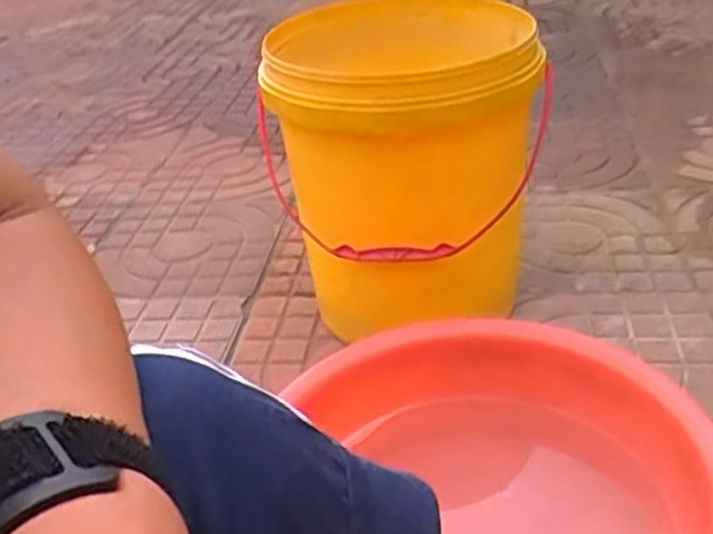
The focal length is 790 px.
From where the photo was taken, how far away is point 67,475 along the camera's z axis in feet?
0.569

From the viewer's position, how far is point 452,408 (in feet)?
2.582

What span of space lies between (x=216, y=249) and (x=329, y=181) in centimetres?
44.8

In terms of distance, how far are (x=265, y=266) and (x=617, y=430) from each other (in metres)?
0.595

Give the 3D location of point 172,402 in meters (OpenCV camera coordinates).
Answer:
(-0.062, 0.046, 0.269)

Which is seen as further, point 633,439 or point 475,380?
point 475,380

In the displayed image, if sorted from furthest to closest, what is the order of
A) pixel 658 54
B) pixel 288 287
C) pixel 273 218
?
pixel 658 54 > pixel 273 218 > pixel 288 287

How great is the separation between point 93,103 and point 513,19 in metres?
1.258

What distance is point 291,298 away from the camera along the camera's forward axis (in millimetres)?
1061

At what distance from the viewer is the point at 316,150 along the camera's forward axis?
0.802m

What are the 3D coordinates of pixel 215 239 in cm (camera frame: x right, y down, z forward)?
(-21.9, -4.2, 123.6)

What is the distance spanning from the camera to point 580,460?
0.739 m

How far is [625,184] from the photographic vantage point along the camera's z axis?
115.0 cm

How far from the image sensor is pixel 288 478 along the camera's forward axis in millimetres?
269

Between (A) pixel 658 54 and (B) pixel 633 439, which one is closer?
(B) pixel 633 439

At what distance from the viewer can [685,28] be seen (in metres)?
1.534

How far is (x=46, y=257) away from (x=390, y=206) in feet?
1.857

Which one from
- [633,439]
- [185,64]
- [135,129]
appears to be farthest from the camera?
[185,64]

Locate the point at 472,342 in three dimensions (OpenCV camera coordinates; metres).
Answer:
(0.112, 0.073, 0.756)

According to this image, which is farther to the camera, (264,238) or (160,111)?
(160,111)

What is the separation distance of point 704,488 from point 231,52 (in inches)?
66.96

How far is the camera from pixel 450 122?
2.428ft

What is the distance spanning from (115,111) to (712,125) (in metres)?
1.217
